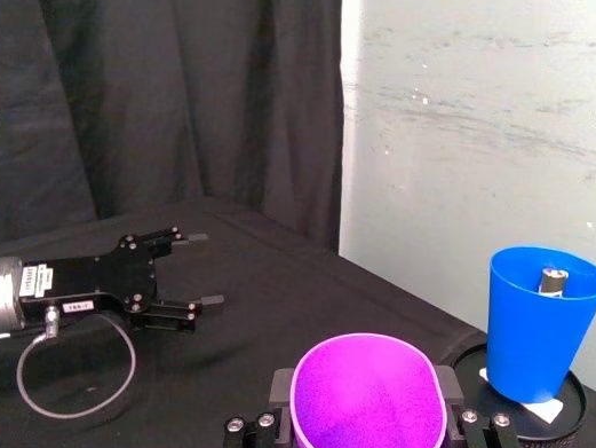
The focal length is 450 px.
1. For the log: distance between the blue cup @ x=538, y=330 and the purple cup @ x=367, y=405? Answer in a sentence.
It comes to 0.125m.
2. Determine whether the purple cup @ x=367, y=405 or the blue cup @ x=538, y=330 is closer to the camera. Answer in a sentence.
It looks like the purple cup is nearer.
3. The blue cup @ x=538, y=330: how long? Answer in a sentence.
It measures roughly 0.093m.
